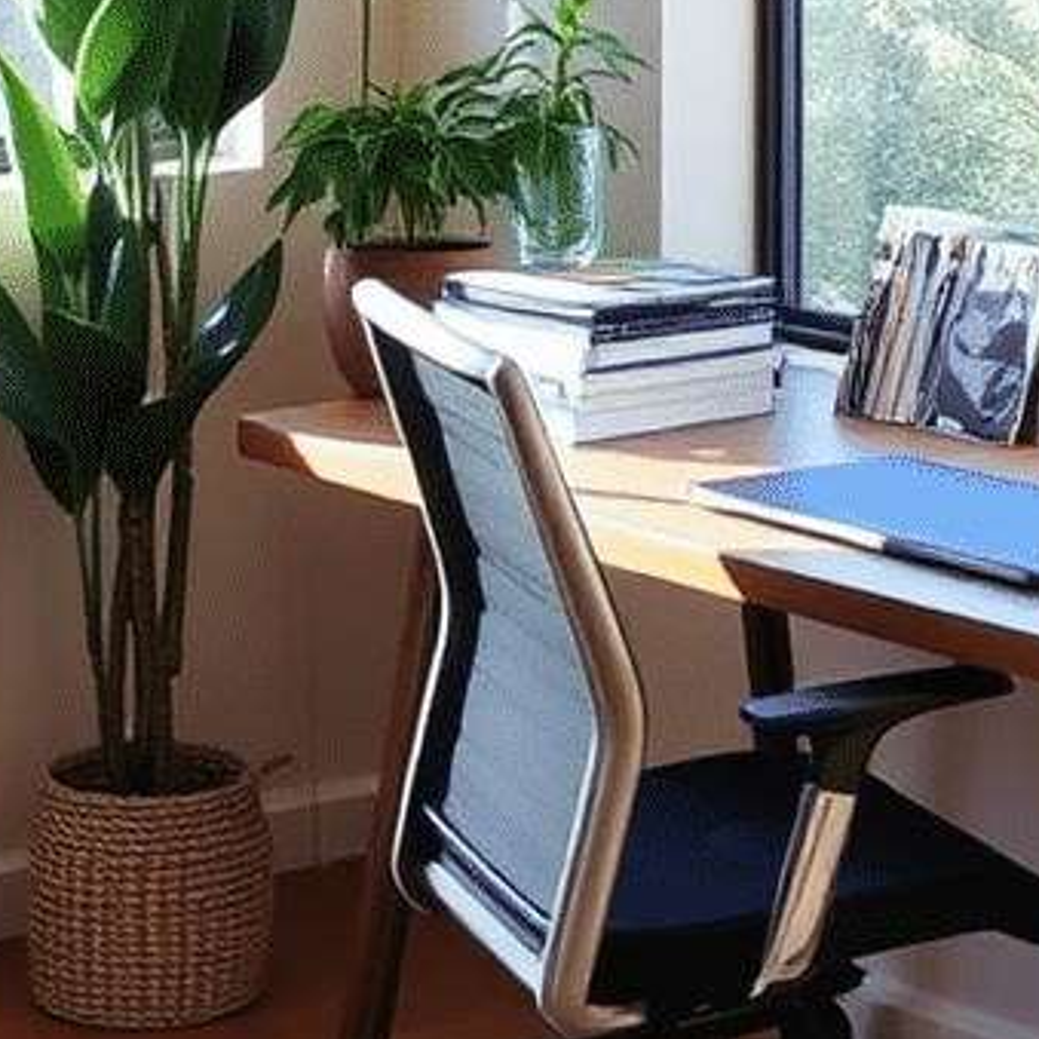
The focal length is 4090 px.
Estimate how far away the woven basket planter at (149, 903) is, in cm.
444.1
